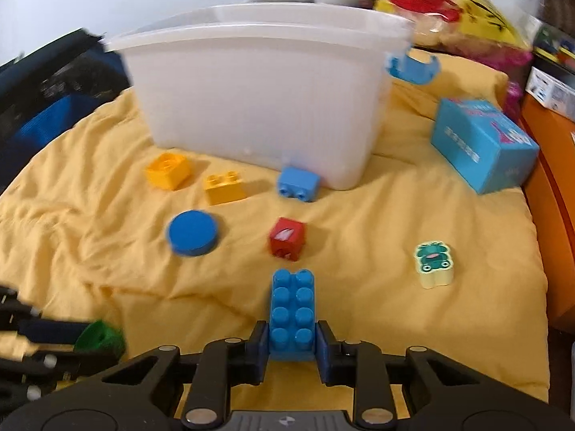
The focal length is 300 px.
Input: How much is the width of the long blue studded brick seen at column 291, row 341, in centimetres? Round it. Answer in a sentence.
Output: The true width of the long blue studded brick seen at column 291, row 341 is 2 centimetres.
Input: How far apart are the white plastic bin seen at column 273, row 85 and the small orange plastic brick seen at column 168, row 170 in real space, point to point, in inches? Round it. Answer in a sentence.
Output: The distance from the white plastic bin seen at column 273, row 85 to the small orange plastic brick seen at column 168, row 170 is 5 inches.
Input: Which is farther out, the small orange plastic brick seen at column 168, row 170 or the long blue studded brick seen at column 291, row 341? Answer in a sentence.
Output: Of the small orange plastic brick seen at column 168, row 170 and the long blue studded brick seen at column 291, row 341, the one with the larger depth is the small orange plastic brick.
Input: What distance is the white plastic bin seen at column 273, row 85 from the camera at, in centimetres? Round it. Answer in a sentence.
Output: In this image, the depth of the white plastic bin seen at column 273, row 85 is roughly 19 centimetres.
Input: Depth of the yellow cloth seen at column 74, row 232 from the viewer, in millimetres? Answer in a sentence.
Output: Looking through the camera, the yellow cloth seen at column 74, row 232 is about 223 millimetres away.
